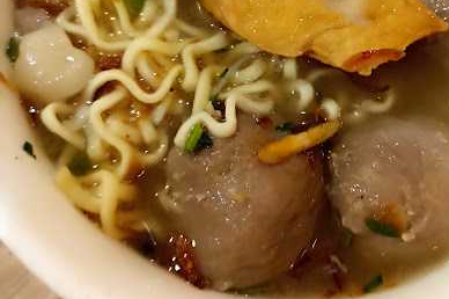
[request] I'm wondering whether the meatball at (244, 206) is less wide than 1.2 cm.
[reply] No
